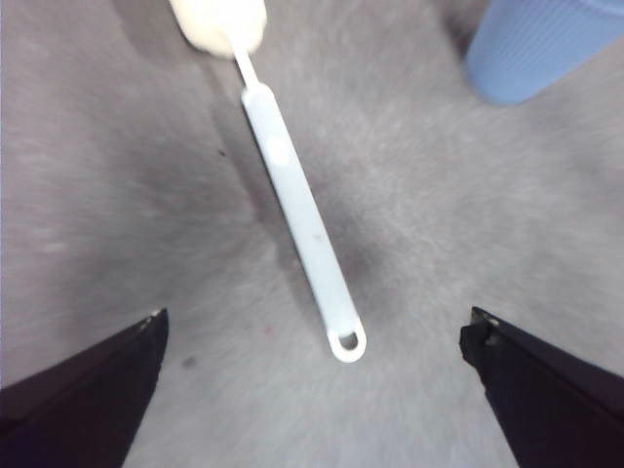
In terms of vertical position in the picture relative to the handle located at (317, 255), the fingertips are further down.
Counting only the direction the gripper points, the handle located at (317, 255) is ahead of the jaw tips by 5 inches.
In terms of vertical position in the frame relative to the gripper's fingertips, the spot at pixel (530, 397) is further down.
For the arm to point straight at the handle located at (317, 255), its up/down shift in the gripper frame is 1 inch down.
